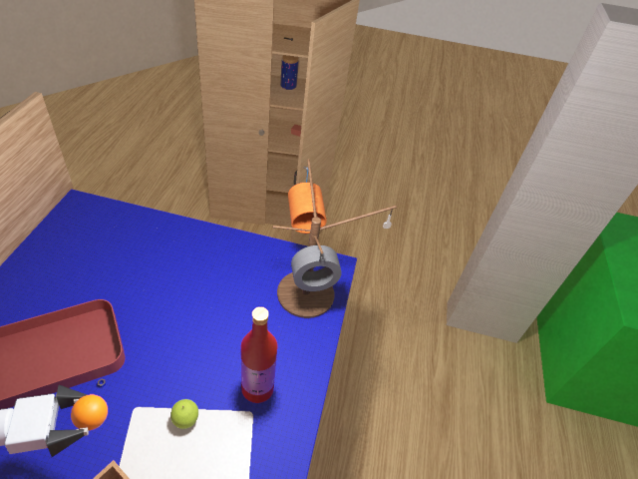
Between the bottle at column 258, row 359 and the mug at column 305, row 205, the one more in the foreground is the bottle.
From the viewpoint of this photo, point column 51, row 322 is 1175 mm away.
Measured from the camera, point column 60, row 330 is 1164 mm away.
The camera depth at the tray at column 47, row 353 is 1119 mm.
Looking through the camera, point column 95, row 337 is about 1163 mm away.
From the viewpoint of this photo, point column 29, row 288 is 1241 mm away.
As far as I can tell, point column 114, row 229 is 1419 mm from the camera.
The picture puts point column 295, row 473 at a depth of 1007 mm.
